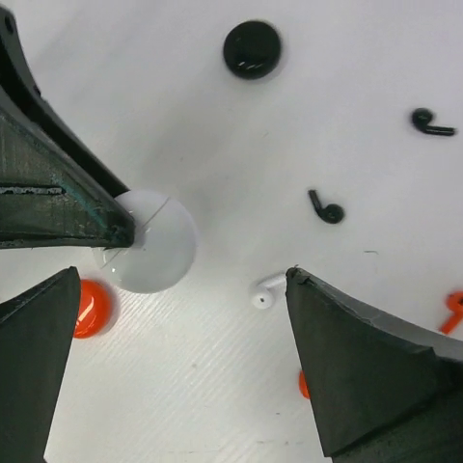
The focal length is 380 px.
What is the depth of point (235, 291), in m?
0.296
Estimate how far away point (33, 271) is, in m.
0.345
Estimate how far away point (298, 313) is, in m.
0.133
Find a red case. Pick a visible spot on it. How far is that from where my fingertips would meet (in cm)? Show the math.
Where the fingertips would meet: at (182, 275), depth ≈ 14.9 cm
Red case: at (92, 309), depth ≈ 30.8 cm
Ahead = object depth - fingertip depth = 30.8 - 14.9 = 15.9 cm
Right of the fingertips ≈ -7.6 cm
Down from the fingertips ≈ 4.6 cm
Straight-line distance = √(ahead² + right² + down²) = √(15.9² + (-7.6)² + 4.6²) = 18.2 cm
